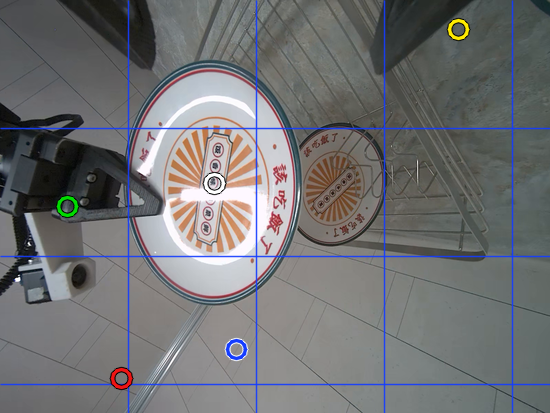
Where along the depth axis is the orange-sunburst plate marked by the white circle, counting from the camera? 194 mm.
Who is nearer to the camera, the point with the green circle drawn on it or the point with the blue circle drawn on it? The point with the green circle drawn on it.
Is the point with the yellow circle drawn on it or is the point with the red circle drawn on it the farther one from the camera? The point with the red circle drawn on it.
